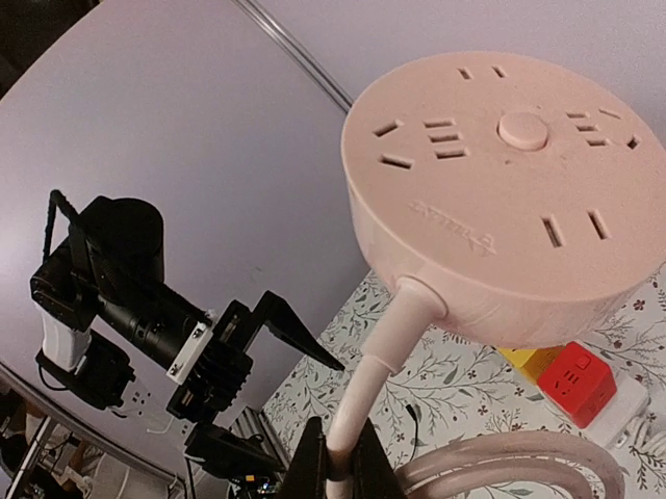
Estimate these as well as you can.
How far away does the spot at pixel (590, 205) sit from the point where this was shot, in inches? The camera is 2.8 in from the spot at pixel (590, 205).
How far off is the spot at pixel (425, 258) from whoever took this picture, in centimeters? 7.0 cm.
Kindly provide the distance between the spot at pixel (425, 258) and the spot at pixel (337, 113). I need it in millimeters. 850 mm
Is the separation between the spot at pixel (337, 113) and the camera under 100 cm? yes
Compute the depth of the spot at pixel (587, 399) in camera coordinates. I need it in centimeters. 24.8 cm, roughly.
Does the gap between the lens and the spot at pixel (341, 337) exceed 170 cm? no
